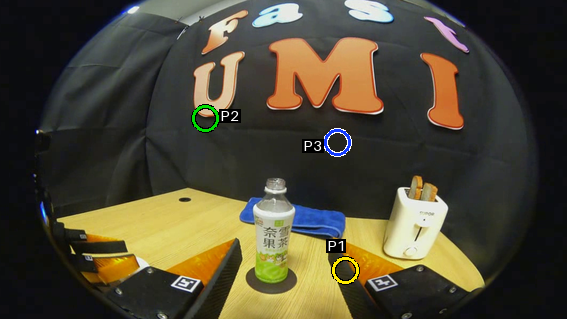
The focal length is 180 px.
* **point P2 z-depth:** 61 cm
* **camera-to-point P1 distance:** 8 cm
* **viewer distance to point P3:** 46 cm
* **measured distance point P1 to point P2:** 68 cm
